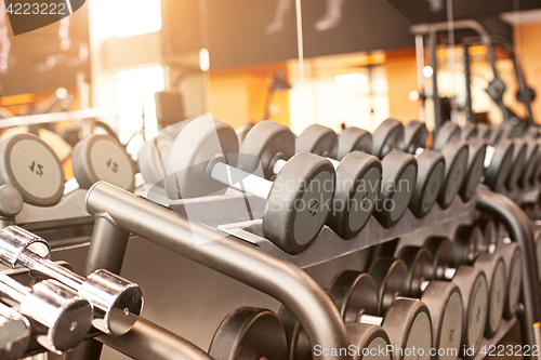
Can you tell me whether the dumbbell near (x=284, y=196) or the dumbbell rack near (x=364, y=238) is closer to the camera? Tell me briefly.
That's the dumbbell.
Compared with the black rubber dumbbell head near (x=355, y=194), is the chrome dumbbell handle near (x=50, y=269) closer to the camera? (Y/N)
Y
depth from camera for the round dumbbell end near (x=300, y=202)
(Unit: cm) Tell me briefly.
Roughly 112.9 cm.
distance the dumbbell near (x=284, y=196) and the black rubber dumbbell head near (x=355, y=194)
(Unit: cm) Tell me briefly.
It comes to 20.3 cm.
